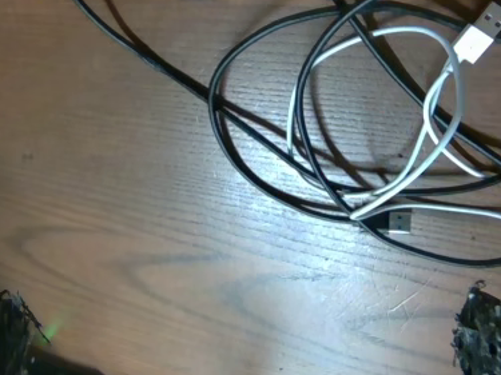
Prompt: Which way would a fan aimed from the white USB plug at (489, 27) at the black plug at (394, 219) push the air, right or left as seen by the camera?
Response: left

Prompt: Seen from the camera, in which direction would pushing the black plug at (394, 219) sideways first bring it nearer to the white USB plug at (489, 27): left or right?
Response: right

